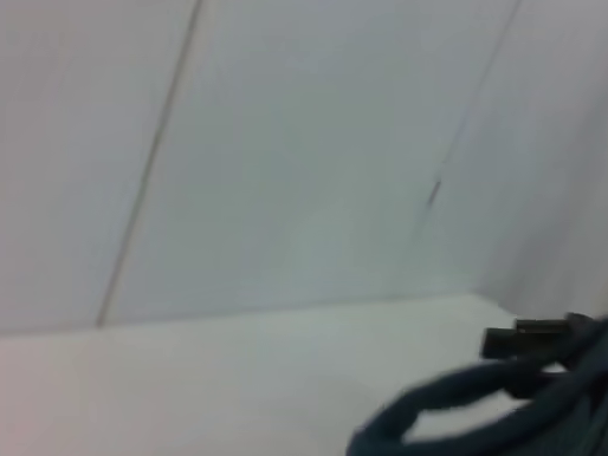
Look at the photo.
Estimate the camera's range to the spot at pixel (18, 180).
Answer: 407 mm
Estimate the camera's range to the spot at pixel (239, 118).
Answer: 506 mm
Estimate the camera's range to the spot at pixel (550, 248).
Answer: 1105 mm
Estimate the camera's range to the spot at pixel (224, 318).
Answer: 585 mm
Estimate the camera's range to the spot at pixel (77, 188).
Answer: 437 mm
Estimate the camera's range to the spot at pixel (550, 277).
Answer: 1171 mm
